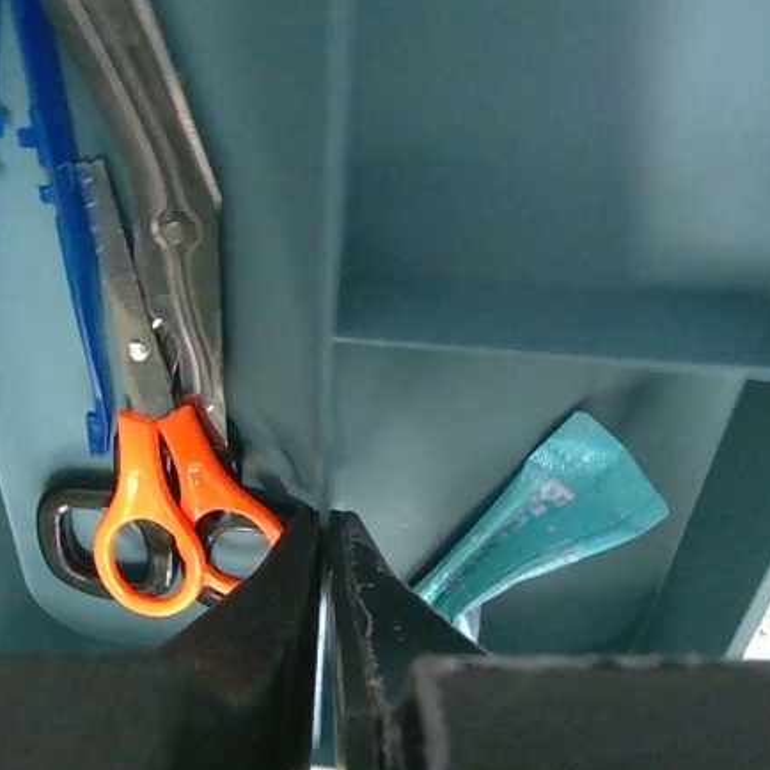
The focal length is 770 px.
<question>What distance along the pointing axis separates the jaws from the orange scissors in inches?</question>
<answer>about 0.5in</answer>
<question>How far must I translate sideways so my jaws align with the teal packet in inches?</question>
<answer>right: 2.0in</answer>
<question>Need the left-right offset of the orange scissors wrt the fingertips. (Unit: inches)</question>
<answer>left: 1.2in</answer>
